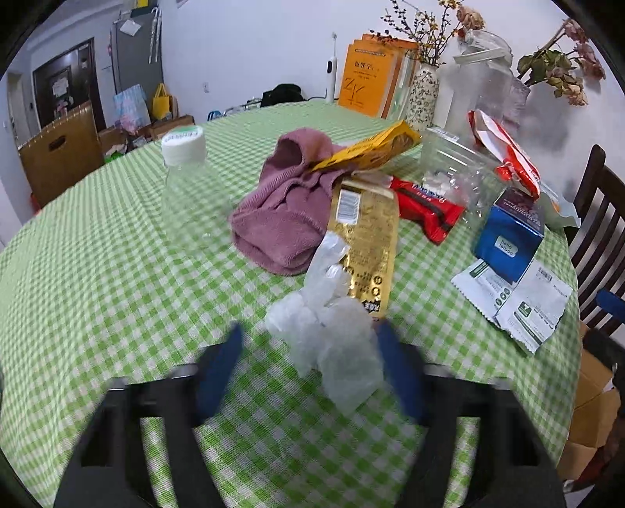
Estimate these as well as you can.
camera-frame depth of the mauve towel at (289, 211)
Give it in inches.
Around 6.4 inches.
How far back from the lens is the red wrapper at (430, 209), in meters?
The camera is 0.217 meters from the red wrapper at (430, 209).
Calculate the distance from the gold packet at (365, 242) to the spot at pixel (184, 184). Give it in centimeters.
Approximately 13.8 centimeters.
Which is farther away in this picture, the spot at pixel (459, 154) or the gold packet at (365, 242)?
I'd go with the spot at pixel (459, 154).
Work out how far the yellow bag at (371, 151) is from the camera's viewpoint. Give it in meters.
Its depth is about 0.168 meters.
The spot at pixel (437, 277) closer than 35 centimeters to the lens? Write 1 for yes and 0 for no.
1
